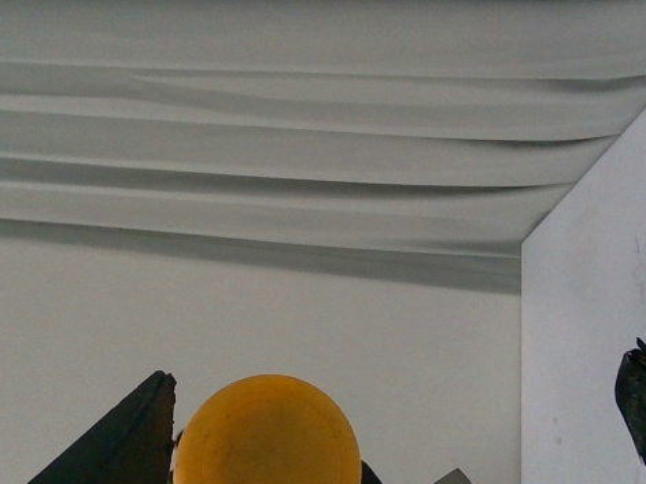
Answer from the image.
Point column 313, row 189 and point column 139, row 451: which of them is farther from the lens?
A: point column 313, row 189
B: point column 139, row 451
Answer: A
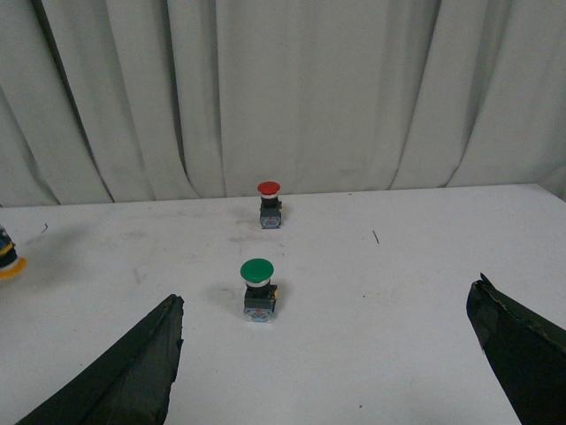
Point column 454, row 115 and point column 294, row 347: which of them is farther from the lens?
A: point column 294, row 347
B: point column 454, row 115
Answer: B
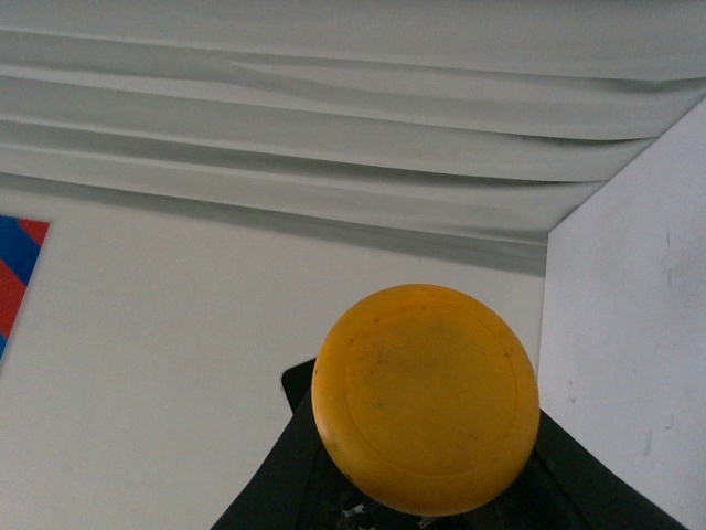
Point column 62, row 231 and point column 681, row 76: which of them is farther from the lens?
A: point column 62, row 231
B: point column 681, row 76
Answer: A
